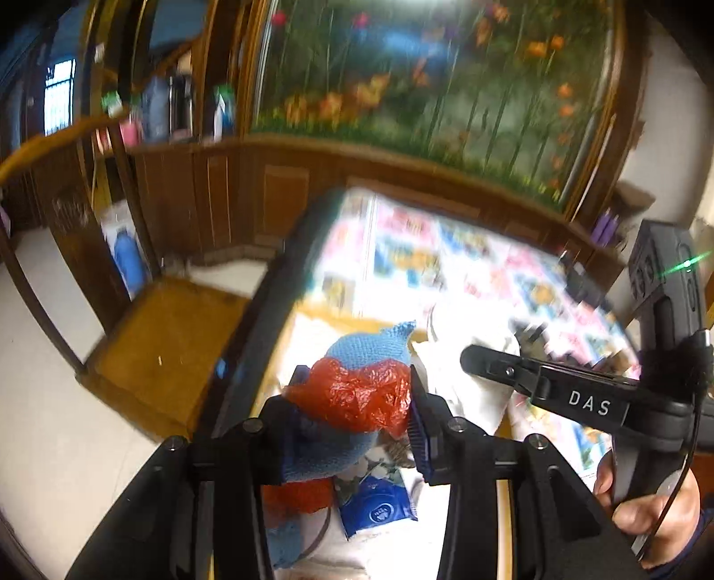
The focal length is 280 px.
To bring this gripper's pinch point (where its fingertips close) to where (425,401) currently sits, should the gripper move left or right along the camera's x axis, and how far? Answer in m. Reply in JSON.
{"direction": "right", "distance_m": 0.026}

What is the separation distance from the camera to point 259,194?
4.175 ft

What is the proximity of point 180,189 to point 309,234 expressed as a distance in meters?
1.105

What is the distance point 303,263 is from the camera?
39.4 centimetres

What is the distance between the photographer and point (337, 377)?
9.9cm

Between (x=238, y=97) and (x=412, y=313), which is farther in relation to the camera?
(x=238, y=97)

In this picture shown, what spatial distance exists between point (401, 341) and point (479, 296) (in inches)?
14.21

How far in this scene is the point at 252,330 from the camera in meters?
0.294

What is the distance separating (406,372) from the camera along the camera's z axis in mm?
106

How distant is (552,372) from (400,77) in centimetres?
132.1

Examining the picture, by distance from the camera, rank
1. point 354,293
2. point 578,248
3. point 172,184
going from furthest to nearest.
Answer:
point 578,248
point 172,184
point 354,293

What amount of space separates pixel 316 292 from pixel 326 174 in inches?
40.48

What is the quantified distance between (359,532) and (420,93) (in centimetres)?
141.5

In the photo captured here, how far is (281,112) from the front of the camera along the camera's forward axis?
105.8cm

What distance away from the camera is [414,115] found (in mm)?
1054

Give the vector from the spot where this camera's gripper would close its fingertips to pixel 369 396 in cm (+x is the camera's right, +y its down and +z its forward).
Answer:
(0.5, 0.0, -3.5)

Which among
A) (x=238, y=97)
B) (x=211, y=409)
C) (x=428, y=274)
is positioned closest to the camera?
(x=211, y=409)

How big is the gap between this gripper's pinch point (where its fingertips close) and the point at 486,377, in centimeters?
8.4

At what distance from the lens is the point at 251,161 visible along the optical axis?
3.765 ft

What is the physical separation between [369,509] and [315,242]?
38.2 centimetres

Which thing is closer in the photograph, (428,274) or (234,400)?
(234,400)

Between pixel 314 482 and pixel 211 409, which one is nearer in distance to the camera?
pixel 314 482

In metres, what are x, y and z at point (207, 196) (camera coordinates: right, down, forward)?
(-0.757, -0.529, 1.173)

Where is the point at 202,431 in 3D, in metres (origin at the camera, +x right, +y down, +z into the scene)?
(-0.140, 0.120, 0.201)

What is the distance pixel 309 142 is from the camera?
3.645 ft

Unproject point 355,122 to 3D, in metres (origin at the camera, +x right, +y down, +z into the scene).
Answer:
(-0.002, -0.831, 1.081)

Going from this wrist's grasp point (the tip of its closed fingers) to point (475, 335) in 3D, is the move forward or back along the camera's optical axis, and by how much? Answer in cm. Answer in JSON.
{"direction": "forward", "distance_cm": 3.3}
